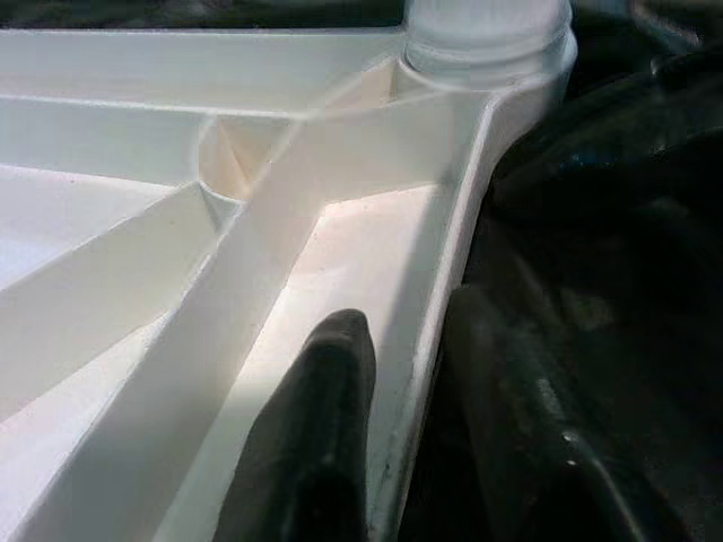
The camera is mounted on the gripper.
Question: Is it the case that the surface at x=400, y=322 is closer to the camera than the surface at x=288, y=229?
Answer: Yes

Question: How far does the camera sit from the surface at x=373, y=524?
Answer: Approximately 74 mm

Question: In terms of distance to the camera, which is greater: the surface at x=503, y=75 or the surface at x=418, y=421?
Answer: The surface at x=503, y=75

Question: Which one is more in the foreground, the surface at x=144, y=436 or the surface at x=514, y=210?
Answer: The surface at x=144, y=436

Question: Calculate the distance from the surface at x=400, y=322 to the surface at x=503, y=75.
Answer: Approximately 82 mm

